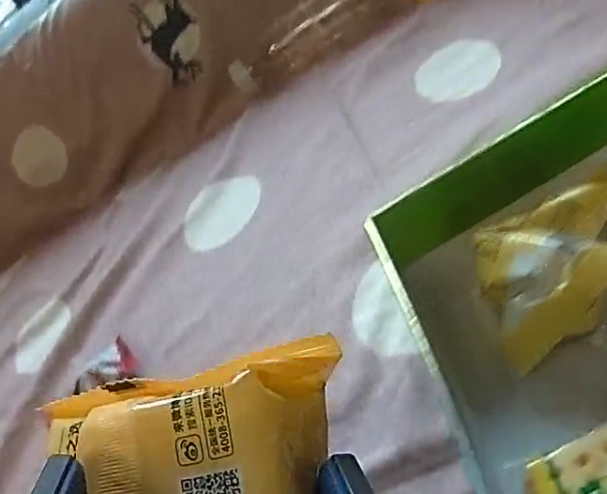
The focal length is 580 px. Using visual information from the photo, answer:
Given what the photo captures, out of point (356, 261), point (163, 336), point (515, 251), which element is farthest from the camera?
point (163, 336)

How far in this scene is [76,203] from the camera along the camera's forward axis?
2.069 feet

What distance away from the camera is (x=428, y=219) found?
0.25 meters

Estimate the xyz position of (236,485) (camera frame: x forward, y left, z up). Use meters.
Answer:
(0.104, 0.012, -0.045)

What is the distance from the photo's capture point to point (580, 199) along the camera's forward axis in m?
0.22

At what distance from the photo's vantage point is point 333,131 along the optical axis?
0.44 metres

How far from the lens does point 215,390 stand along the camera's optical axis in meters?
0.11

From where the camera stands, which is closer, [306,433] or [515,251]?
[306,433]

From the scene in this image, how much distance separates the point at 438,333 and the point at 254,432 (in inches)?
6.62

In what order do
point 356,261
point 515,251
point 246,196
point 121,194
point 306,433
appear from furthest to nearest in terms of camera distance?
point 121,194 > point 246,196 > point 356,261 > point 515,251 > point 306,433

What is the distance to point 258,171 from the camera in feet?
1.50

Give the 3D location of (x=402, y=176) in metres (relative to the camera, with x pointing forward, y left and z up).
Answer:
(0.367, -0.064, 0.046)

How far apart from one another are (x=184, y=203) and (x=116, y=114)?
0.19 meters

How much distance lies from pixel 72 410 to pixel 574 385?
196mm

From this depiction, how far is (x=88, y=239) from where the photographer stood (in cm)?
53.5

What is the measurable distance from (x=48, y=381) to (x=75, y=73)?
0.34 metres

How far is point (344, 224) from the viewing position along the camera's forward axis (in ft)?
1.20

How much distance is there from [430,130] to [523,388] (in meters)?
0.20

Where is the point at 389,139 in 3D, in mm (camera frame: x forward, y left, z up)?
(397, -61, 75)

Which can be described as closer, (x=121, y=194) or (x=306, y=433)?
(x=306, y=433)

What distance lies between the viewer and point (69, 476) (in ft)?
0.33

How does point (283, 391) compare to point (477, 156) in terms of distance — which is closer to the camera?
point (283, 391)

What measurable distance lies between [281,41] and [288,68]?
3.1cm
